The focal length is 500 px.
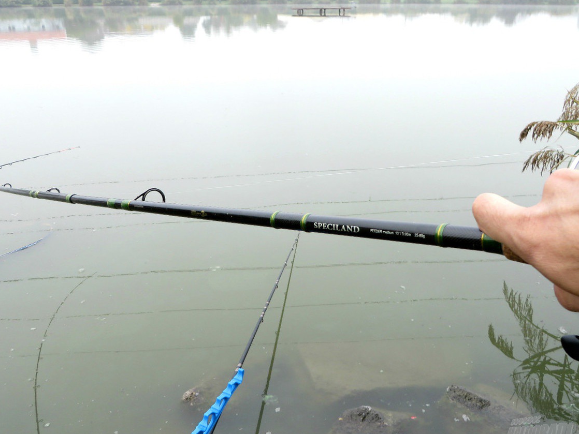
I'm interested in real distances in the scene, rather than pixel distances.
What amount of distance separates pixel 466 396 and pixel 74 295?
4.03 m

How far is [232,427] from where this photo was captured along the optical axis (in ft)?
11.8

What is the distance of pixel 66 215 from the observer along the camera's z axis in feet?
23.9

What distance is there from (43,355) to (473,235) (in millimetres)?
4342

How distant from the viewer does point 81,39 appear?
103 ft

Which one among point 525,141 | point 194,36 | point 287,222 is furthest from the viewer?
point 194,36

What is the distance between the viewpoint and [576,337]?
953 millimetres

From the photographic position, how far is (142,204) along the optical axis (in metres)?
2.52

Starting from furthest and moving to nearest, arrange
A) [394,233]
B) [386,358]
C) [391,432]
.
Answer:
[386,358]
[391,432]
[394,233]

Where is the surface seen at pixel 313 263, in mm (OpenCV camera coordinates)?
(285, 546, 5864)

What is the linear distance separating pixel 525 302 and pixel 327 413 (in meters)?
2.53

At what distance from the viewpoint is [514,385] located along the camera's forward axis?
3.92 meters

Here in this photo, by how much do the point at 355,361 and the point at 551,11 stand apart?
68.5 metres

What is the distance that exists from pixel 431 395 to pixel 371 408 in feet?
1.69

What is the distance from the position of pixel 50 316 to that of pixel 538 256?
5192mm

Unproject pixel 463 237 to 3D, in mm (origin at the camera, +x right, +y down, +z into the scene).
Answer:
(425, 49, 1212)

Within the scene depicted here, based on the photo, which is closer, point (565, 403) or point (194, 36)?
point (565, 403)

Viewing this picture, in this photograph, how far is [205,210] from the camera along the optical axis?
217cm

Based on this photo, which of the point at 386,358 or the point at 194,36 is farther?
the point at 194,36

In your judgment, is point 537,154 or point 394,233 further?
point 537,154

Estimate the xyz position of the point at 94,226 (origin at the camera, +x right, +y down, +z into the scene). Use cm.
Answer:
(-274, 13, 696)

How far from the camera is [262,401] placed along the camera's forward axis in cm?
381

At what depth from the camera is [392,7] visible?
254 ft
